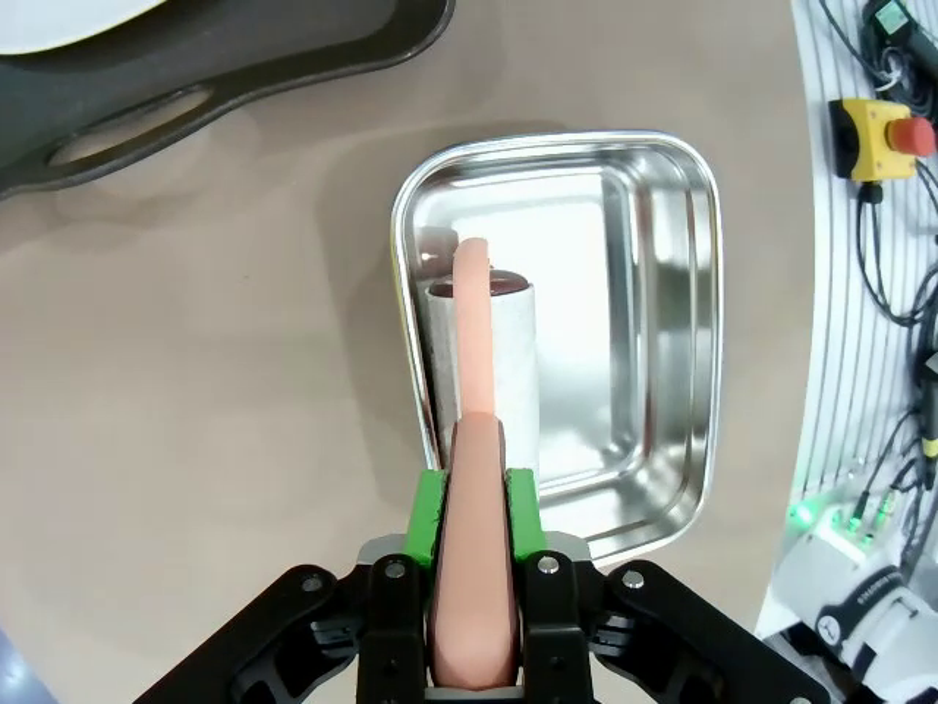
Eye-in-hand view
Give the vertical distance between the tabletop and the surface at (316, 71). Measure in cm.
2.5

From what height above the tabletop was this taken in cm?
23.2

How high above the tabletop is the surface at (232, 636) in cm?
16.3

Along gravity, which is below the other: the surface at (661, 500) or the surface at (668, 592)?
surface at (661, 500)

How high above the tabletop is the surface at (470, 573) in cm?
14.8

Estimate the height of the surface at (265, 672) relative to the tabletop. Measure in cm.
16.7

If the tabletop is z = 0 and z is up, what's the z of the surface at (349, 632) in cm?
15.4

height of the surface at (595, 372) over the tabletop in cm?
0.0

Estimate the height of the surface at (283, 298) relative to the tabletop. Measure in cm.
0.0

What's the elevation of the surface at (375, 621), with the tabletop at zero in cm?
16.0

